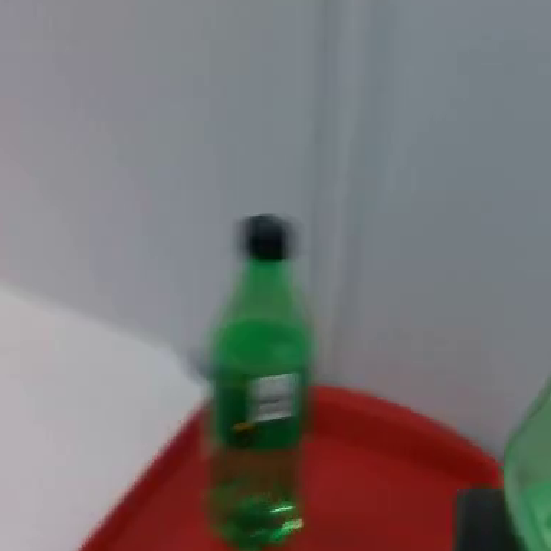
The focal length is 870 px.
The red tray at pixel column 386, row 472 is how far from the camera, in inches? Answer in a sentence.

In camera coordinates, the red tray at pixel column 386, row 472 has a depth of 27.0 in.

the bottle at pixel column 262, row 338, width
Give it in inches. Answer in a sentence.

The real width of the bottle at pixel column 262, row 338 is roughly 2.4 in.

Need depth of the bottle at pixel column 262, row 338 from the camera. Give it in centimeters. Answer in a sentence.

The range from the camera to the bottle at pixel column 262, row 338 is 51.3 cm.

